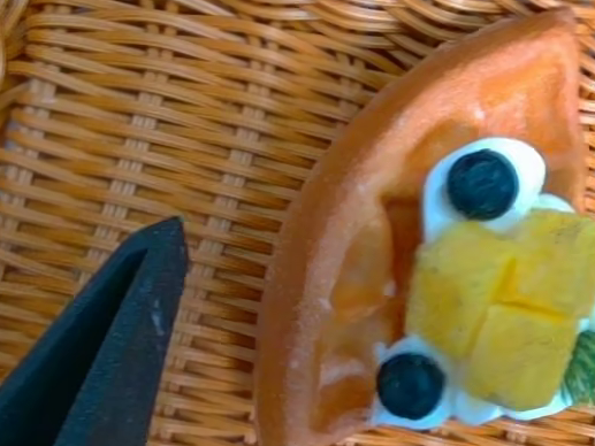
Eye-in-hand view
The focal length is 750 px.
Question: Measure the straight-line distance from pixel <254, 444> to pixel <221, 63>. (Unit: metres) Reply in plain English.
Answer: The vector from pixel <254, 444> to pixel <221, 63> has a length of 0.098 meters.

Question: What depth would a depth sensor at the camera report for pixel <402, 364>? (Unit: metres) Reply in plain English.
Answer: The depth of pixel <402, 364> is 0.144 meters.

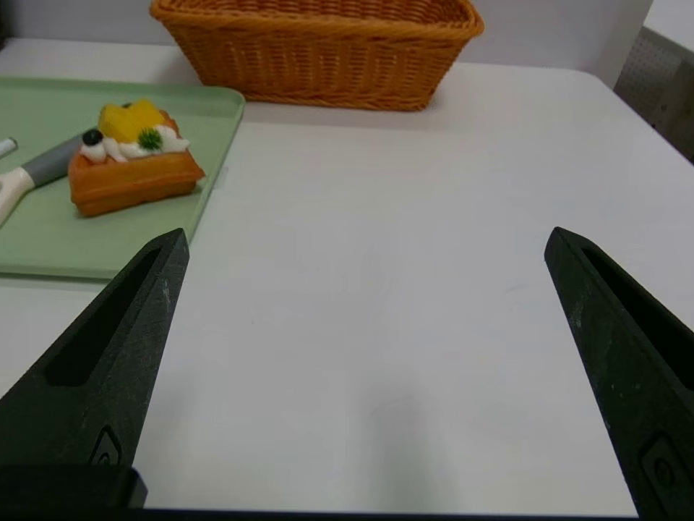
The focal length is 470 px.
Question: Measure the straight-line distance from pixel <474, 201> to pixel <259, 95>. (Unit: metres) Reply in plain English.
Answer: The vector from pixel <474, 201> to pixel <259, 95> has a length of 0.239 meters.

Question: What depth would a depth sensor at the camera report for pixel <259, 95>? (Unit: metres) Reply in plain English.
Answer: The depth of pixel <259, 95> is 0.457 meters.

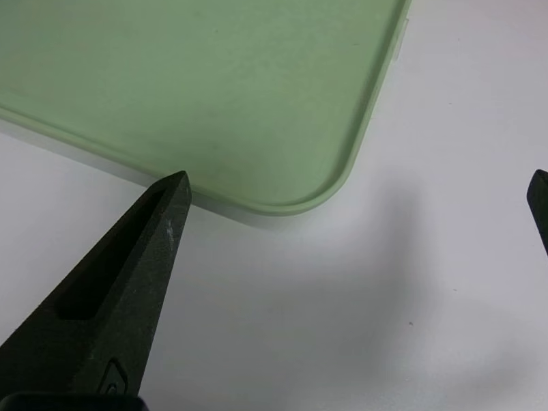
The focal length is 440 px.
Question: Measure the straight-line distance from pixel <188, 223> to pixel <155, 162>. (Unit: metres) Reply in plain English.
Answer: The vector from pixel <188, 223> to pixel <155, 162> has a length of 0.032 meters.

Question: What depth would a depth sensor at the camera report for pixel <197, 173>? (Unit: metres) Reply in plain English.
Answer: The depth of pixel <197, 173> is 0.203 meters.

